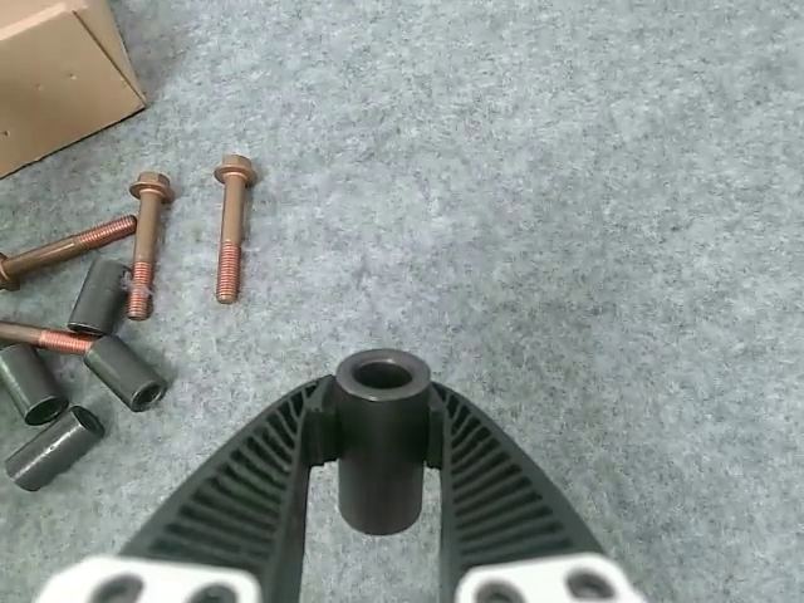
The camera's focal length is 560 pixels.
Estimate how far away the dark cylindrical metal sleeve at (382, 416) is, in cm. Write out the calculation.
Real size ≈ 4.3 cm
Endpoints: (382, 349), (382, 534)
Apparent size = 534 − 349 = 185 px
Distance from the camera = focal length × real size ÷ apparent size = 560 × 4.3 ÷ 185 = 13.0 cm
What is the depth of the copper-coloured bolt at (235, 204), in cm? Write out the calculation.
Real size ≈ 7.0 cm
Endpoints: (235, 154), (237, 293)
Apparent size = √((237 − 235)² + (293 − 154)²) = 139 px
Distance from the camera = focal length × real size ÷ apparent size = 560 × 7.0 ÷ 139 = 28.2 cm
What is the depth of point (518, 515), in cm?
9.0
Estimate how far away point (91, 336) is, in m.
0.264
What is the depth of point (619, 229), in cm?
26.3
